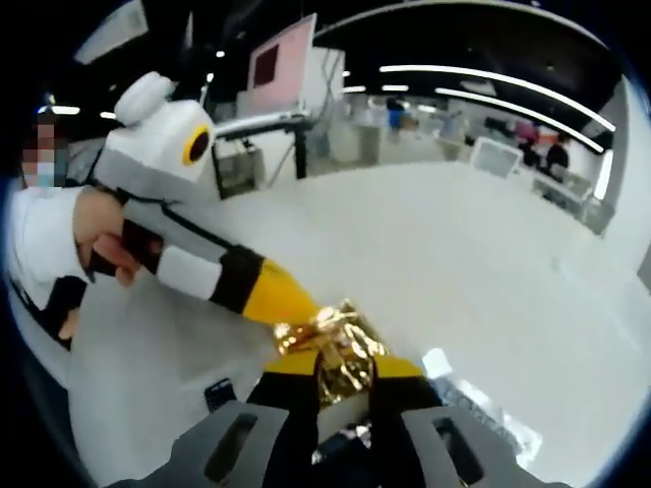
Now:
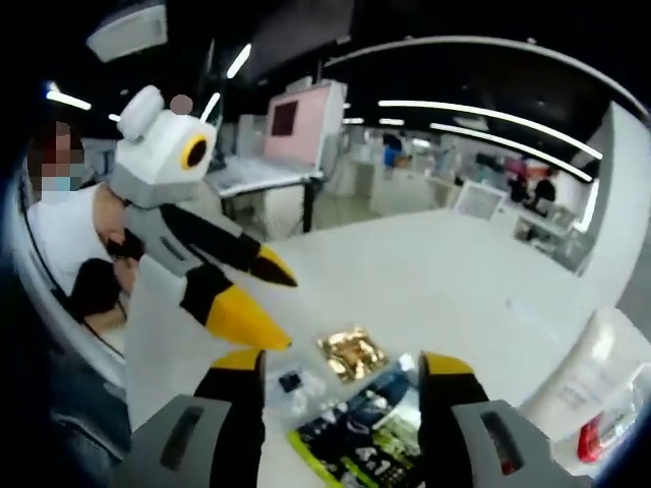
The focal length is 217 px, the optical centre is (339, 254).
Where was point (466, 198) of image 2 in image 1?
[480, 154]
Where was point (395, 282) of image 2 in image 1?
[406, 230]
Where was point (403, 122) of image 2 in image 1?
[407, 88]
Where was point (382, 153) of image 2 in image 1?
[387, 115]
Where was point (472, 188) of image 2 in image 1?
[485, 144]
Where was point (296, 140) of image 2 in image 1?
[278, 84]
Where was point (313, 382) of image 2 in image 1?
hidden
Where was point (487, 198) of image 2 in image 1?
[502, 156]
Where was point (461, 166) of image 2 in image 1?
[470, 129]
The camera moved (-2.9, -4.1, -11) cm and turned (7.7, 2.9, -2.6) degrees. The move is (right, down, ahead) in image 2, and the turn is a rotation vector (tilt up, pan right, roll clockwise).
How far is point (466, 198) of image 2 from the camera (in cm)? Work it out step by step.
Same point in image 1: (480, 154)
Lens distortion: too large to triangulate
Depth ≈ 137.5 cm
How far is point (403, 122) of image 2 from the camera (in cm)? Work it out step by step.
Same point in image 1: (407, 88)
Lens distortion: too large to triangulate
Depth ≈ 359.3 cm
